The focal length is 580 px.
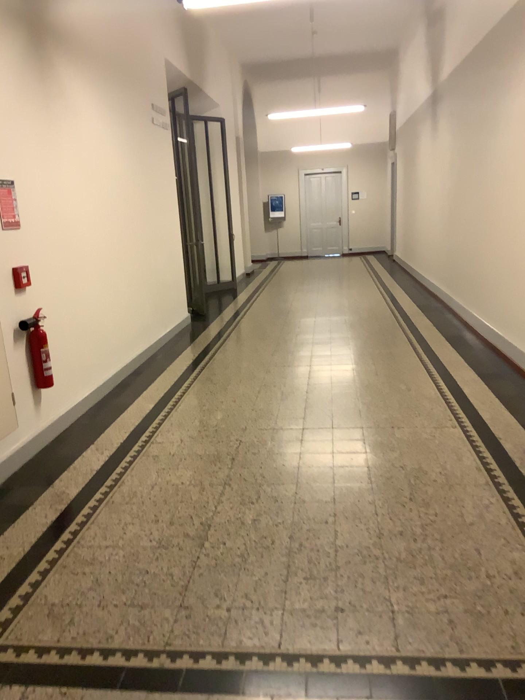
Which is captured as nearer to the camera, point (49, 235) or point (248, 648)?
point (248, 648)

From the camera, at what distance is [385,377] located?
482cm

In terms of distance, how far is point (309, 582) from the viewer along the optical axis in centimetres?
232

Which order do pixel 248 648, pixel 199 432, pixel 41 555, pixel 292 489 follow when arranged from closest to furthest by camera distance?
pixel 248 648 < pixel 41 555 < pixel 292 489 < pixel 199 432

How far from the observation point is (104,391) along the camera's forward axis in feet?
16.3

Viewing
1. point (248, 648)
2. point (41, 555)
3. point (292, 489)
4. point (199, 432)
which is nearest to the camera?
point (248, 648)

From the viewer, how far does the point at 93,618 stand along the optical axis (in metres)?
2.18

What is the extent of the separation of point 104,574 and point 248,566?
610 millimetres

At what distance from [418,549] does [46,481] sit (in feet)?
6.93

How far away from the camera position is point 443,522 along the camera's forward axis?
106 inches

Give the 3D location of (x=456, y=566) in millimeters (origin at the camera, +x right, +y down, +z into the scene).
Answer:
(798, 914, 2367)

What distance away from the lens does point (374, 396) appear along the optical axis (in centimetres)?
441

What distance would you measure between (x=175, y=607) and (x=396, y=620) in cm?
83

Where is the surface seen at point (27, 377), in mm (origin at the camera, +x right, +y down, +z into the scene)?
(-1540, 231, 3816)

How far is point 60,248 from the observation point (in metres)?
4.30

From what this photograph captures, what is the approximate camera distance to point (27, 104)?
386cm

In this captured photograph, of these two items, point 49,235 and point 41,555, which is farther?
point 49,235

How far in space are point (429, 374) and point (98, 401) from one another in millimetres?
2736

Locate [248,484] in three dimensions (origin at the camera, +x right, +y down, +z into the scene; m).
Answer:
(-0.07, 0.78, 3.17)

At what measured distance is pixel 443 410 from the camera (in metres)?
4.08

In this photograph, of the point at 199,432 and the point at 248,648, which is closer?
the point at 248,648

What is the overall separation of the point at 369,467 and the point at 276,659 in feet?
4.93

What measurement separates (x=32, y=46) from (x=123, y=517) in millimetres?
3267
